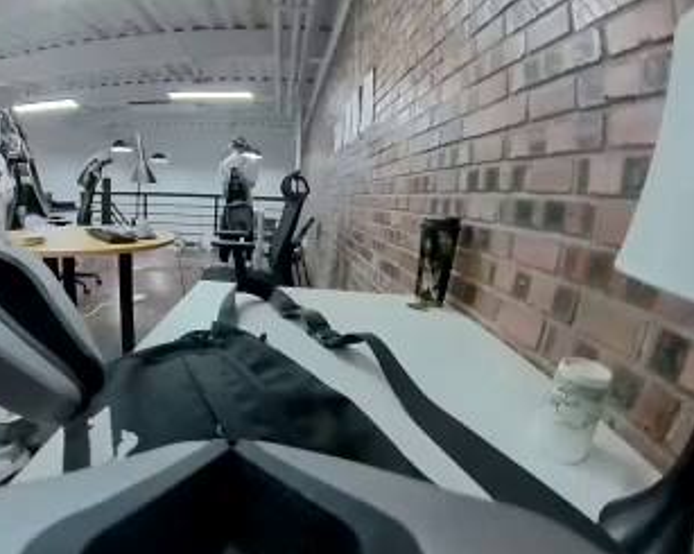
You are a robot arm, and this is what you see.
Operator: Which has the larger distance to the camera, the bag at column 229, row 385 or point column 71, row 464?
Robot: the bag at column 229, row 385
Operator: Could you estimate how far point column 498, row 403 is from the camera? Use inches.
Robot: 16.4 inches
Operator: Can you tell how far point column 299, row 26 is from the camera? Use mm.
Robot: 2694 millimetres
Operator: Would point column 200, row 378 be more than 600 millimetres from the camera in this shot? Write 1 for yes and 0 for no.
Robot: 0
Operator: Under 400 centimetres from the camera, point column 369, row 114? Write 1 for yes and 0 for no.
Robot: 1
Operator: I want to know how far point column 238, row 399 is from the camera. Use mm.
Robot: 260 millimetres
